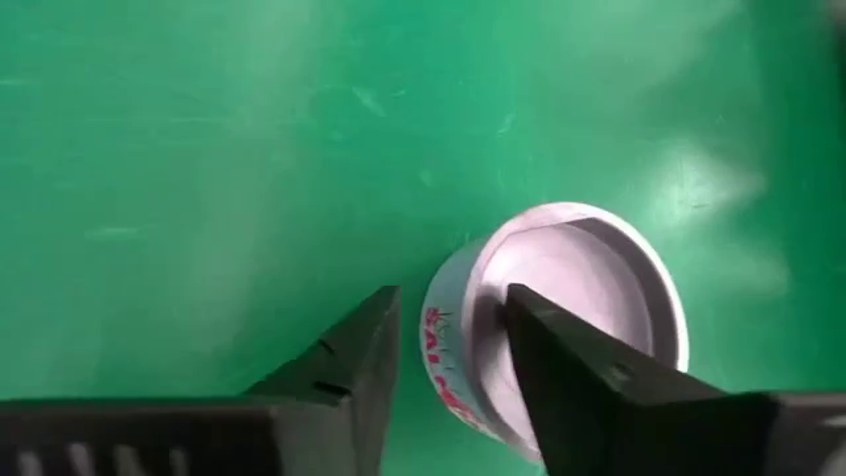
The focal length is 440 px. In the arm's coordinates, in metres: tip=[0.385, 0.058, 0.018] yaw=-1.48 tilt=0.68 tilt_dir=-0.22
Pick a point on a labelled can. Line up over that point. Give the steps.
Labelled can: pixel (565, 250)
Where the gripper would land: (462, 312)
Error right in the picture ≈ 0.029 m
Error up in the picture ≈ 0.017 m
Picture right, in the arm's axes = (cos(yaw), sin(yaw)) = (cos(-1.48), sin(-1.48)) = (0.091, -0.996)
Picture up, in the arm's axes = (-sin(yaw), cos(yaw)) = (0.996, 0.091)
Move = error right × picture right + error up × picture up = 0.029 × (0.091, -0.996) + 0.017 × (0.996, 0.091) = (0.020, -0.027) m
Goal = tip + move = (0.385, 0.058) + (0.020, -0.027) = (0.405, 0.031) m
Length of the move = √(0.020² + (-0.027)²) = 0.034 m
Already lined up (within 0.02 m)? 0.034 ≥ 0.02, so no
